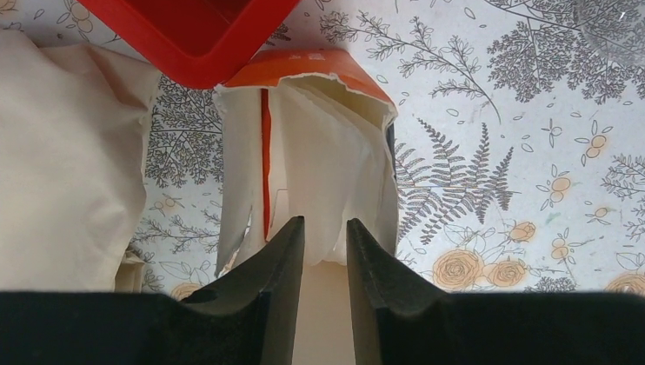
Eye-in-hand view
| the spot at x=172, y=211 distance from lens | 27.5 centimetres |
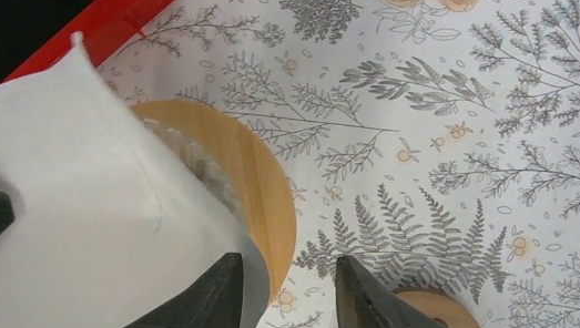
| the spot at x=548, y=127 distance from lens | 34.5 centimetres |
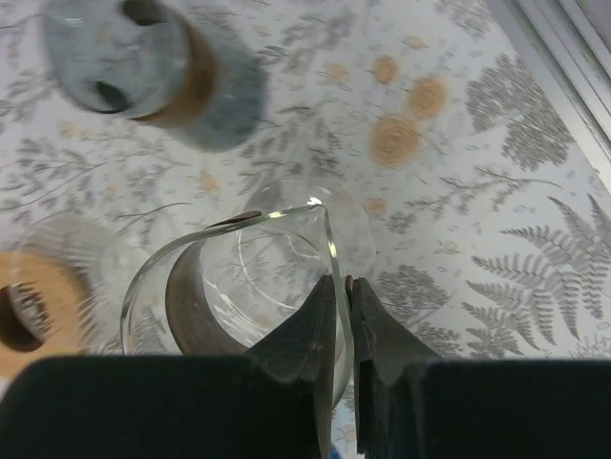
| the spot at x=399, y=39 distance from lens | 31.0 centimetres |
